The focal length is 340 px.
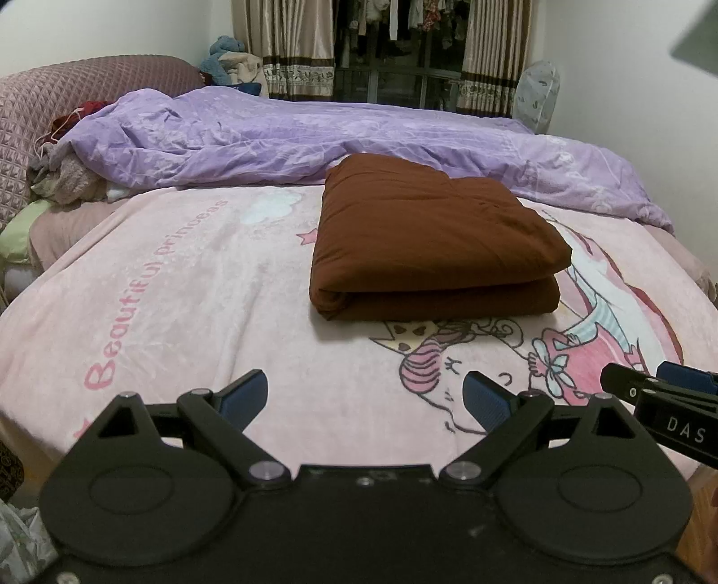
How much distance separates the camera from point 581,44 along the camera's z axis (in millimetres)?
1494

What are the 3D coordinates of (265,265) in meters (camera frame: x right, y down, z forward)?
(-0.135, -0.032, 0.434)

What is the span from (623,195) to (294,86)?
7.552ft

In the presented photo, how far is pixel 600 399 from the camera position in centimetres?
7.7

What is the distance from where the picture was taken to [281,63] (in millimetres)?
2042

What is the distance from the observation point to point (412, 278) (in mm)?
319

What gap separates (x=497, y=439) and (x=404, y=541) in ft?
0.122

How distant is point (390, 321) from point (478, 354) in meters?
0.101

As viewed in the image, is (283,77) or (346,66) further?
(346,66)

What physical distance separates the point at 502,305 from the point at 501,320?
0.024 metres

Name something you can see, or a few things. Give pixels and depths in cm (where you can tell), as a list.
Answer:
- crumpled purple duvet (315, 135): 85.5 cm
- pink cartoon blanket (180, 287): 38.1 cm
- quilted mauve headboard (67, 99)
- brown garment (431, 238): 32.8 cm

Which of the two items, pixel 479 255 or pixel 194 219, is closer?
pixel 479 255

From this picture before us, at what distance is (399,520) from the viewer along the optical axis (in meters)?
0.045

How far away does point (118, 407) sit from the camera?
0.070 metres

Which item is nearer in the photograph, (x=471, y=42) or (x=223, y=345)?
(x=223, y=345)

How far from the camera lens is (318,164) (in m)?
0.701

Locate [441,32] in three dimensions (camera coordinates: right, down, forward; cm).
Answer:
(78.7, -266.8, 262.9)

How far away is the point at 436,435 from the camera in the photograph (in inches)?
9.75
